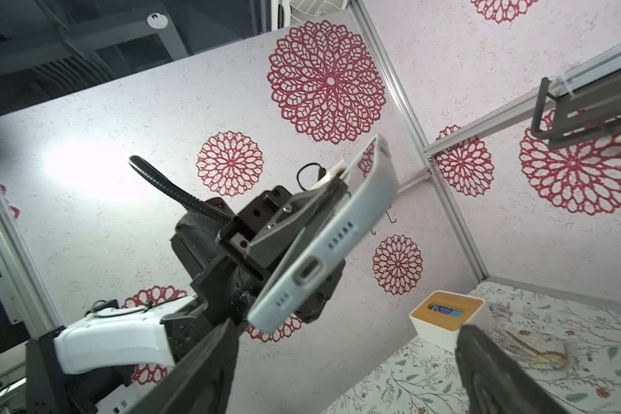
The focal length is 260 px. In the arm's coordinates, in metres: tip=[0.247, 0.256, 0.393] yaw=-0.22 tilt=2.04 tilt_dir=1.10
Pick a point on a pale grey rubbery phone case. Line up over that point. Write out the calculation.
Pale grey rubbery phone case: pixel (328, 246)
Going straight down, the gripper lands: below the image
Offset right in the image: about 0.010 m
Offset up in the image: about -0.015 m (measured in the arm's xy plane; from this camera angle, the point appears above the landing spot)
Image right, in the arm's axes = (cos(yaw), sin(yaw)) = (cos(-0.22), sin(-0.22)) = (0.976, -0.218)
Image up, in the arm's axes = (-sin(yaw), cos(yaw)) = (0.218, 0.976)
Move = offset right * image right + offset up * image up = 0.010 * (0.976, -0.218) + (-0.015) * (0.218, 0.976) = (0.006, -0.017) m
New position = tip + move = (0.247, 0.256) + (0.006, -0.017) = (0.253, 0.239) m
Distance to move = sqrt(0.006^2 + (-0.017)^2) = 0.018 m
Lined up to begin with (within 0.02 m)? 0.018 < 0.02, so yes
